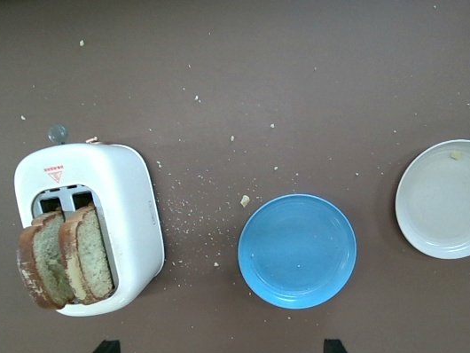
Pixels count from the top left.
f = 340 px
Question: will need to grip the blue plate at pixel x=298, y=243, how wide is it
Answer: Close to 19.9 cm.

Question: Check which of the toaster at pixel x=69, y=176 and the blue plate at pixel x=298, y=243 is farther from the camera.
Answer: The blue plate.

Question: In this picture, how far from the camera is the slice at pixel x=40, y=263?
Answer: About 37.3 cm.

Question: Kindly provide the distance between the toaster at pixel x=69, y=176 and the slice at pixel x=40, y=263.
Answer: It's about 11.0 cm.

